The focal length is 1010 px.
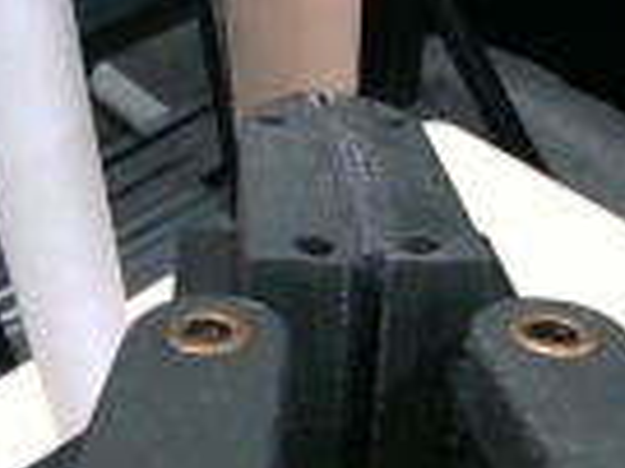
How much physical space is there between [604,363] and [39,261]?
0.368ft

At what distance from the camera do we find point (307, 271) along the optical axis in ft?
0.276

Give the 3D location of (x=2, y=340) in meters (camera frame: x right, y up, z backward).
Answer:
(-0.417, -0.142, -1.335)

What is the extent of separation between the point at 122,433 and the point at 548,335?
34 millimetres

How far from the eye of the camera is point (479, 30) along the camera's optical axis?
1765 mm

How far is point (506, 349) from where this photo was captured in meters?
0.076

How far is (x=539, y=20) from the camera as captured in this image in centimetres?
164.5

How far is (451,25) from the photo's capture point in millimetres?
1597

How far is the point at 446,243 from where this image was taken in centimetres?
8.6

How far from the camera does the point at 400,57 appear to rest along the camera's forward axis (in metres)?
1.676

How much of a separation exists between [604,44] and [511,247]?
1.037 m

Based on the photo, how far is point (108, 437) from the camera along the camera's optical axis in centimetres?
6.4

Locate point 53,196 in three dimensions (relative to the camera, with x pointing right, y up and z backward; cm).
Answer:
(-4.1, 0.6, -15.6)

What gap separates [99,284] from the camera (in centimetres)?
17.3

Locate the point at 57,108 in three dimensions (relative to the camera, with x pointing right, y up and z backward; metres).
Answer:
(-0.038, 0.019, -0.148)
